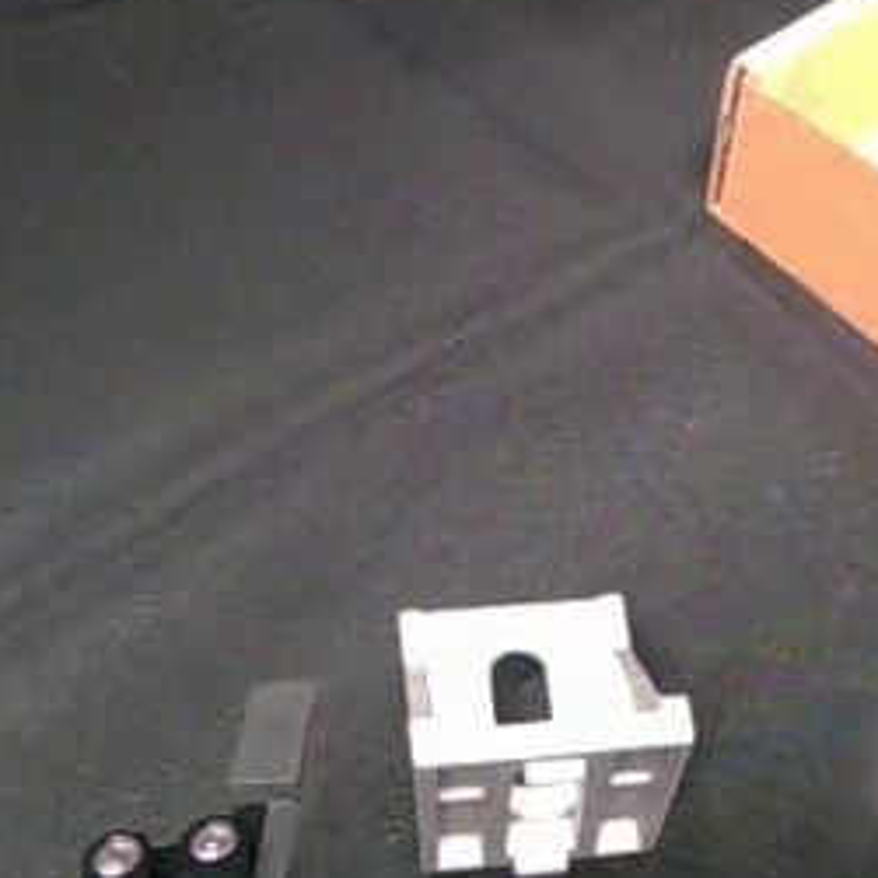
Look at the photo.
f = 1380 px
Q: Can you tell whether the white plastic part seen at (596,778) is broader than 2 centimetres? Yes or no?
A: Yes
